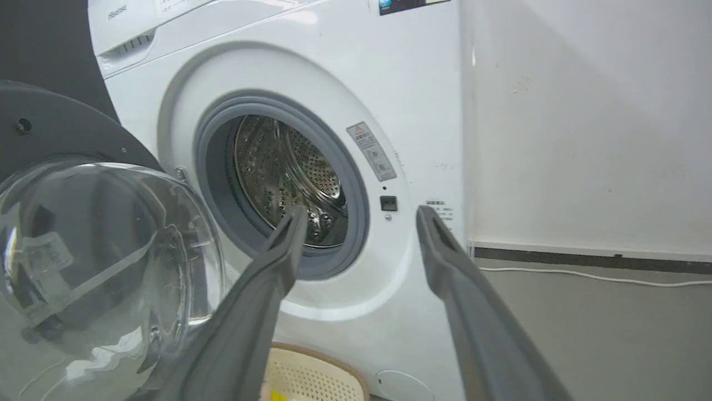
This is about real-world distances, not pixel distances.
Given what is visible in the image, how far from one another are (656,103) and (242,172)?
36.67 inches

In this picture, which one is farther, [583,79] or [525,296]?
[525,296]

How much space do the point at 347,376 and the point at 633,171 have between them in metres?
0.82

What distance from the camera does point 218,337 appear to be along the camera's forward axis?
0.198ft

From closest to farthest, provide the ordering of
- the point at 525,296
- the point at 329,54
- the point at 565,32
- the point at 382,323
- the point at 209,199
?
the point at 329,54, the point at 382,323, the point at 209,199, the point at 565,32, the point at 525,296

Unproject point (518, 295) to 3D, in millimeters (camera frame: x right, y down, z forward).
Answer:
(464, 273, 756)

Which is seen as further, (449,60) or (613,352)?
(613,352)

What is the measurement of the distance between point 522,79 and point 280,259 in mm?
778

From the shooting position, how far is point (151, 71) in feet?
1.34

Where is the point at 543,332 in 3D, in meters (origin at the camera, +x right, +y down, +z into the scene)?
(0.462, 0.326, 0.646)

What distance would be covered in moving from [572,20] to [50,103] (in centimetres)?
90.7

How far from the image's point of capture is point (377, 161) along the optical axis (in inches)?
13.50

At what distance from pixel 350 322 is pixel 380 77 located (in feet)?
1.32

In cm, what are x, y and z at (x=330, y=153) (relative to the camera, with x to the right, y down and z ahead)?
(-3.1, -6.0, 36.3)

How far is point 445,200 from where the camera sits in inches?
12.18

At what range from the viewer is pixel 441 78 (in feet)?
0.85

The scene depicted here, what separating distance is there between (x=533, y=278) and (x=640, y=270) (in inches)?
11.05

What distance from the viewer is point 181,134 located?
1.566ft

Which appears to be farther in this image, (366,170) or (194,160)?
(194,160)

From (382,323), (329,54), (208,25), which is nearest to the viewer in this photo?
(329,54)

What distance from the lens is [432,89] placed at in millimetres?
266

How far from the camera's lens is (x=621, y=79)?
578 mm

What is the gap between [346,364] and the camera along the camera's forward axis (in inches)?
20.47
